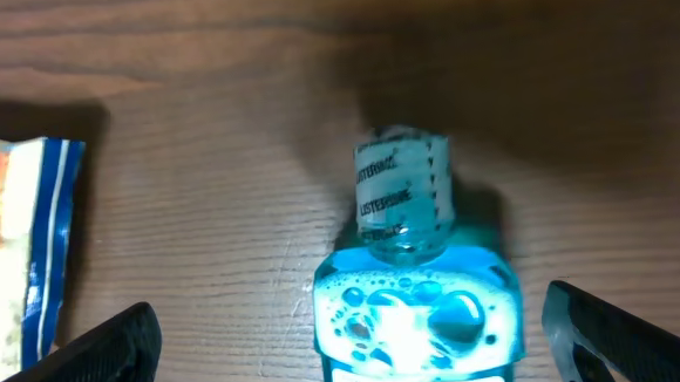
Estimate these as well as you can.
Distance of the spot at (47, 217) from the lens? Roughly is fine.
Roughly 0.16 m
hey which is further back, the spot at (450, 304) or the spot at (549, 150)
The spot at (549, 150)
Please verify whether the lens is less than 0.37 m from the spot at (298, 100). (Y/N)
Y
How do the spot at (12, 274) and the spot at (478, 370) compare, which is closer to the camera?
The spot at (478, 370)
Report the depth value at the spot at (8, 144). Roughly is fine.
Roughly 0.15 m
